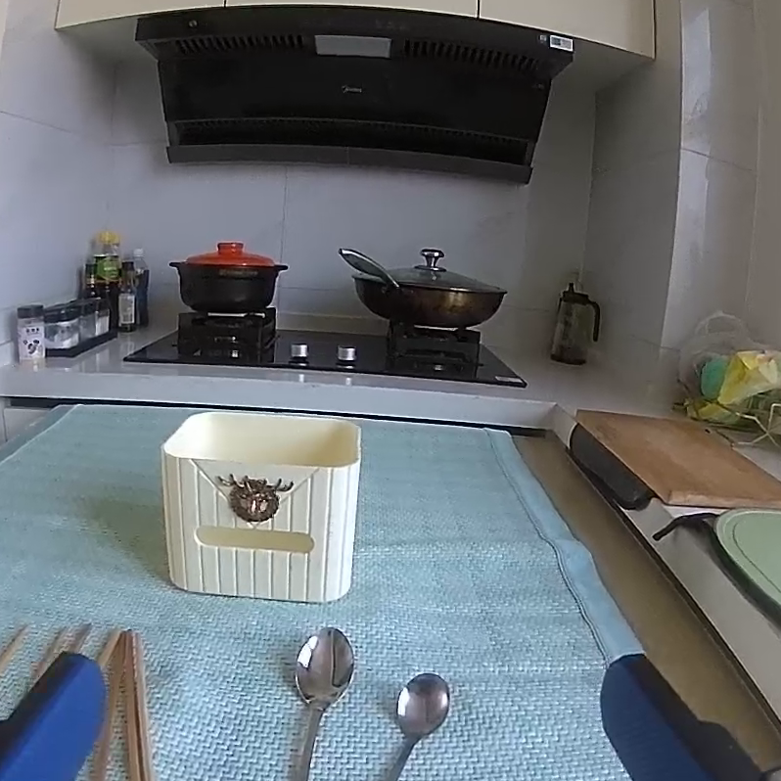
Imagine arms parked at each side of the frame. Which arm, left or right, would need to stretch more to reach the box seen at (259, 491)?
right
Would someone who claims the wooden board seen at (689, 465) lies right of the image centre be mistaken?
no
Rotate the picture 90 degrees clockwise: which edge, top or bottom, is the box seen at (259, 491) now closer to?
top
